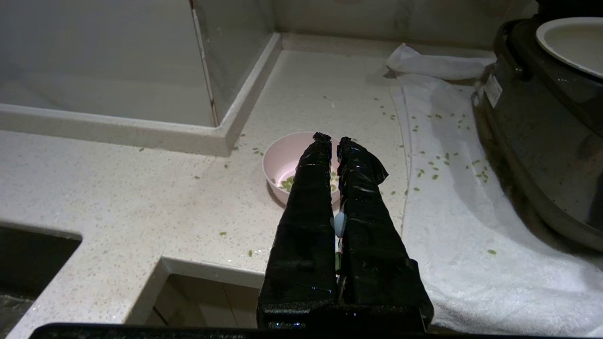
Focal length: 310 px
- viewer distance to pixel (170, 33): 36.4 centimetres
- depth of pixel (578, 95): 30.7 centimetres
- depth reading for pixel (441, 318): 32.1 centimetres
